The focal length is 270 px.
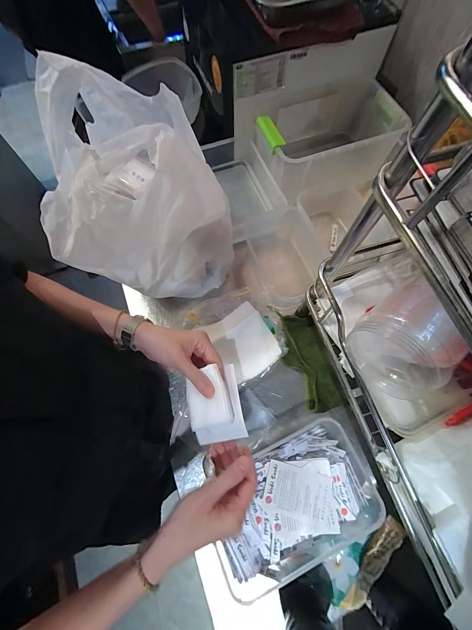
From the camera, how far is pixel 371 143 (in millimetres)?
577

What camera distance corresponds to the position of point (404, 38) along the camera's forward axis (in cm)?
73.0

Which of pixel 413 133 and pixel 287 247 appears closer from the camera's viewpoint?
pixel 413 133

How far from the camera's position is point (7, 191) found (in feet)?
4.389

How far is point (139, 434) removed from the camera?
38.3 centimetres

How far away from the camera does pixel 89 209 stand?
332 millimetres

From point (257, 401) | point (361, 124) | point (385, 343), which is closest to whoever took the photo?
point (385, 343)

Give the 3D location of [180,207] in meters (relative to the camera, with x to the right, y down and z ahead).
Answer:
(-0.084, -0.162, 0.404)

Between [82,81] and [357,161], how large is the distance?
21.48 inches

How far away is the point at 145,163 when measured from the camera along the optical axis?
0.519m

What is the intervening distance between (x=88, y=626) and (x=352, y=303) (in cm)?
49.2

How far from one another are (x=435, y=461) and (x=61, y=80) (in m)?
0.717

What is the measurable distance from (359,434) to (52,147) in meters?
0.714

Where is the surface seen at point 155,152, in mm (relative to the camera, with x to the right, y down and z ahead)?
(-112, -226, 372)

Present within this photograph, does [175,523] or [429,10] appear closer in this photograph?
[175,523]

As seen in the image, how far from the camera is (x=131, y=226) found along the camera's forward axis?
371mm

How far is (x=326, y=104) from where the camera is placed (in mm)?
695

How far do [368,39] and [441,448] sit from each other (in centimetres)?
85.2

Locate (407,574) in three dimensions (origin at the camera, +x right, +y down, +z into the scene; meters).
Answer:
(0.256, 0.388, 0.400)

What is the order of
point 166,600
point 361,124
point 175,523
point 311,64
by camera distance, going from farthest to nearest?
point 166,600 → point 361,124 → point 311,64 → point 175,523

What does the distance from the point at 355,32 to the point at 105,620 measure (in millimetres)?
1073

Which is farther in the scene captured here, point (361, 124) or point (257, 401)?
point (361, 124)

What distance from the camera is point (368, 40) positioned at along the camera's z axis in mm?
617
